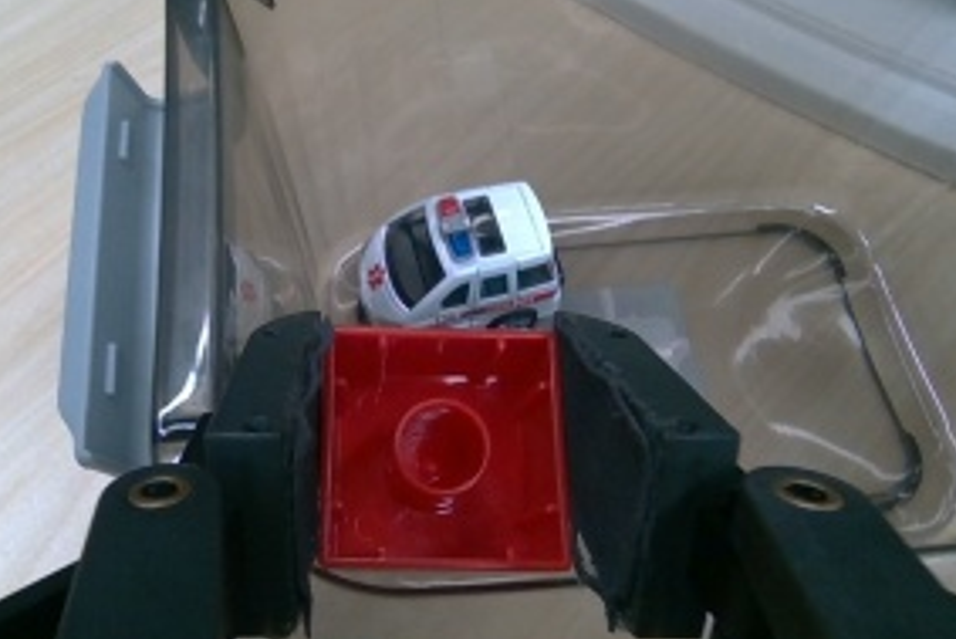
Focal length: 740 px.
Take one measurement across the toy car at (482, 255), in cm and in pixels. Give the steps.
Real size ≈ 6.3 cm
Edges: (363, 255), (555, 255)
Size in pixels = 555 - 363 = 192 px
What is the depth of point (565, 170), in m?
0.28
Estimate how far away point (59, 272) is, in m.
0.27
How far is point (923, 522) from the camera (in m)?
0.22
